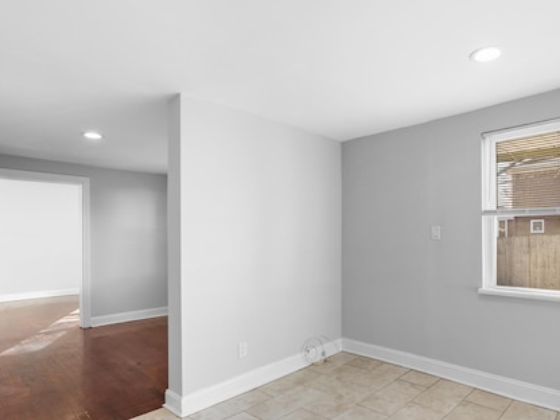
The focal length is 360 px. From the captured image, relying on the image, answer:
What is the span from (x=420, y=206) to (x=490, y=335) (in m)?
1.35

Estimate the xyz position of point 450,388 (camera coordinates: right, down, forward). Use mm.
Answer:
(1516, 1584, 2919)

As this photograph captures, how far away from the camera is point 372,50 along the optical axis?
2.21m

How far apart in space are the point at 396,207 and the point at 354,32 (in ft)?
6.75

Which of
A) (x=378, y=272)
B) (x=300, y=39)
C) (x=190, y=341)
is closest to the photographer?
(x=300, y=39)

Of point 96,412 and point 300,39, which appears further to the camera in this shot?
point 96,412

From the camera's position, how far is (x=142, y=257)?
657cm

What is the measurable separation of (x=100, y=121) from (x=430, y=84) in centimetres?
311

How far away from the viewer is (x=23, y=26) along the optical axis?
2.21 metres

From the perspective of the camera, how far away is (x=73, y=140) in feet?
15.3

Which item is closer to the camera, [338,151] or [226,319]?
[226,319]

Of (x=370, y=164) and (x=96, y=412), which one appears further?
(x=370, y=164)

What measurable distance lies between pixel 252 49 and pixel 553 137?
242 centimetres

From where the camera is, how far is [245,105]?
3.27 metres

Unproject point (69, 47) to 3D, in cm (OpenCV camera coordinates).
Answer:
(-120, -94, 241)

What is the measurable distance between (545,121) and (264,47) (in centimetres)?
224

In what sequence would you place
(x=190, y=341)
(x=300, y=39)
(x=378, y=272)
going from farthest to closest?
(x=378, y=272) > (x=190, y=341) > (x=300, y=39)

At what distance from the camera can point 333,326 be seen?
409 centimetres

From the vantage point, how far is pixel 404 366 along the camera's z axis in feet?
11.3

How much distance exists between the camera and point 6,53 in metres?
2.54

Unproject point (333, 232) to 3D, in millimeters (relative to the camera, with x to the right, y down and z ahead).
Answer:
(650, 267, 4164)

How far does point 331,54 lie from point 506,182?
1.91 m

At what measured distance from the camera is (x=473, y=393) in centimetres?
279
